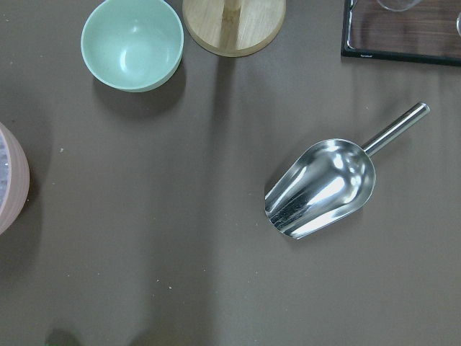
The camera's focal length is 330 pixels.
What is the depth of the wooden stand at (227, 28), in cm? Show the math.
Real size ~ 13.3 cm
Opposite edges: (187, 28), (279, 28)
Apparent size = 279 - 187 = 92 px
Depth = focal length * real size / apparent size = 330 * 13.3 / 92 = 47.7 cm
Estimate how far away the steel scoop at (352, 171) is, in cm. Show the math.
Real size ~ 8.4 cm
Opposite edges: (336, 139), (367, 199)
Apparent size = sqrt((367 - 336)**2 + (199 - 139)**2) = 68 px
Depth = focal length * real size / apparent size = 330 * 8.4 / 68 = 40.8 cm
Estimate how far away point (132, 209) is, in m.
0.461
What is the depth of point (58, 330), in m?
0.444
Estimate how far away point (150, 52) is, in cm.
47.7
